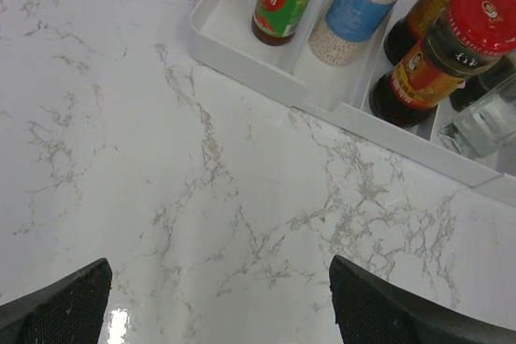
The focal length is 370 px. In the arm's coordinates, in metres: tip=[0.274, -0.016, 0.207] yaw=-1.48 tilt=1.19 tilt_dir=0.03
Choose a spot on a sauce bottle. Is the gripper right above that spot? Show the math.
Sauce bottle: at (279, 10)
Going straight down, the gripper lands at: (192, 302)
Gap right in the image ≈ 0.081 m
Gap up in the image ≈ 0.287 m
Image right, in the arm's axes = (cos(yaw), sin(yaw)) = (cos(-1.48), sin(-1.48)) = (0.091, -0.996)
Image up, in the arm's axes = (-sin(yaw), cos(yaw)) = (0.996, 0.091)
Move = gap right * image right + gap up * image up = 0.081 * (0.091, -0.996) + 0.287 * (0.996, 0.091) = (0.293, -0.055) m
Target = tip + move = (0.274, -0.016) + (0.293, -0.055) = (0.567, -0.071) m
Length of the move = sqrt(0.293^2 + (-0.055)^2) = 0.298 m
Lined up (within 0.02 m)? 0.298 >= 0.02, so no
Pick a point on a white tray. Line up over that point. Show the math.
White tray: at (340, 95)
Going straight down, the gripper lands at: (192, 302)
Gap right in the image ≈ 0.163 m
Gap up in the image ≈ 0.228 m
Image right, in the arm's axes = (cos(yaw), sin(yaw)) = (cos(-1.48), sin(-1.48)) = (0.091, -0.996)
Image up, in the arm's axes = (-sin(yaw), cos(yaw)) = (0.996, 0.091)
Move = gap right * image right + gap up * image up = 0.163 * (0.091, -0.996) + 0.228 * (0.996, 0.091) = (0.242, -0.142) m
Target = tip + move = (0.274, -0.016) + (0.242, -0.142) = (0.516, -0.158) m
Length of the move = sqrt(0.242^2 + (-0.142)^2) = 0.281 m
Lined up before the move (within 0.02 m)? 0.281 >= 0.02, so no
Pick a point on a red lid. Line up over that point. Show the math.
Red lid: at (481, 18)
Going straight down, the gripper lands at: (192, 302)
Gap right in the image ≈ 0.217 m
Gap up in the image ≈ 0.208 m
Image right, in the arm's axes = (cos(yaw), sin(yaw)) = (cos(-1.48), sin(-1.48)) = (0.091, -0.996)
Image up, in the arm's axes = (-sin(yaw), cos(yaw)) = (0.996, 0.091)
Move = gap right * image right + gap up * image up = 0.217 * (0.091, -0.996) + 0.208 * (0.996, 0.091) = (0.227, -0.197) m
Target = tip + move = (0.274, -0.016) + (0.227, -0.197) = (0.501, -0.213) m
Length of the move = sqrt(0.227^2 + (-0.197)^2) = 0.301 m
Lined up before the move (within 0.02 m)? 0.301 >= 0.02, so no
